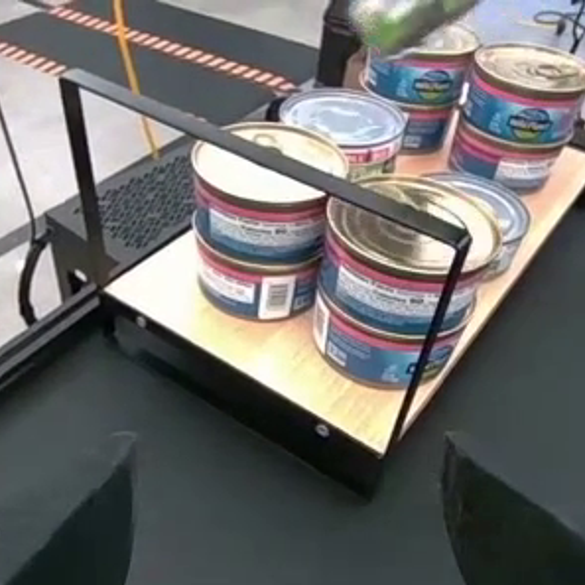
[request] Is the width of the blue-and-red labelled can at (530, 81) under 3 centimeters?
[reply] No
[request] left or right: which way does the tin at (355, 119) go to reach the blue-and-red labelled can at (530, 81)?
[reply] Right
